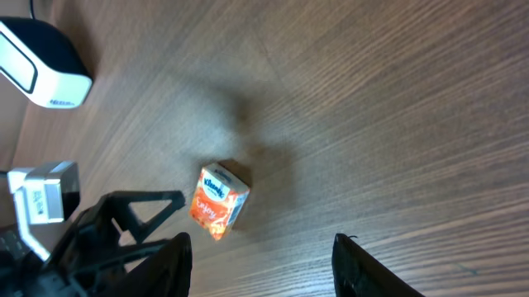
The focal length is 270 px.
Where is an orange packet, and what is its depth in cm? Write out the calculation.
Pixel: (221, 193)
Edges: (196, 191), (238, 212)
Apparent span = sqrt((238 - 196)^2 + (212 - 191)^2) = 47 px
Actual span ≈ 5.3 cm
Depth = focal length * actual span / apparent span = 270 * 5.3 / 47 = 30.4 cm
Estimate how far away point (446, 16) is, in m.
0.17
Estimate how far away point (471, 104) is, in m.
0.17
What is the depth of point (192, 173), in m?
0.34
